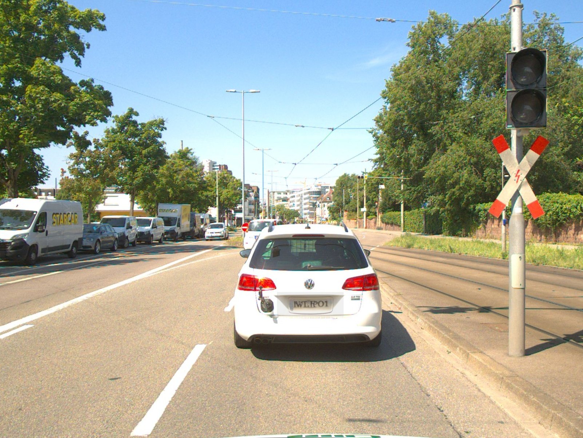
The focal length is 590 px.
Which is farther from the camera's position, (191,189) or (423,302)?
(191,189)

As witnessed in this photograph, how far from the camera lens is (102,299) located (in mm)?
11774

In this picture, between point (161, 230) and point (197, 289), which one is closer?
point (197, 289)

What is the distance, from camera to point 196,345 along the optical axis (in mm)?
7303

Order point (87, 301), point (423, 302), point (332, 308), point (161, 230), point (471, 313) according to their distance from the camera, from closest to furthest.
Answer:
point (332, 308)
point (471, 313)
point (423, 302)
point (87, 301)
point (161, 230)

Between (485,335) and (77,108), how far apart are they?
22.0 m

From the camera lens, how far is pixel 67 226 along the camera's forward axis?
25841mm

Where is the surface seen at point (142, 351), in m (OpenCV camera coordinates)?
(-1.80, 1.53, 7.17)

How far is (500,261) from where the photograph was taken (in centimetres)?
2069

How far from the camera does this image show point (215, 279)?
1586 cm

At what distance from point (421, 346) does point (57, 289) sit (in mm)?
9874

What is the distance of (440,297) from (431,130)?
37342 mm

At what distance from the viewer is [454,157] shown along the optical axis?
45.3m

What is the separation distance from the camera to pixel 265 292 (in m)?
5.93

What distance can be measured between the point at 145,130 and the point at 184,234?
10.2 metres

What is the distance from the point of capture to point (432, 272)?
668 inches

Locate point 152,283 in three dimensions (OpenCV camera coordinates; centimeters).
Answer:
(-351, 154, 1495)

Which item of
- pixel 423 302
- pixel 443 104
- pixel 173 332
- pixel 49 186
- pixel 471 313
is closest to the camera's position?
pixel 173 332

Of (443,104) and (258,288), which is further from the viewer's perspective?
(443,104)

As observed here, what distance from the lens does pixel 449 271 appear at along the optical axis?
1724 centimetres

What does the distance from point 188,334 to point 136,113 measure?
43074 millimetres

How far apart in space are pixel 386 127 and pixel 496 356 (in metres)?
46.7

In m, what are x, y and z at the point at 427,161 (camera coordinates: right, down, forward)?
(11.25, -4.50, 48.38)
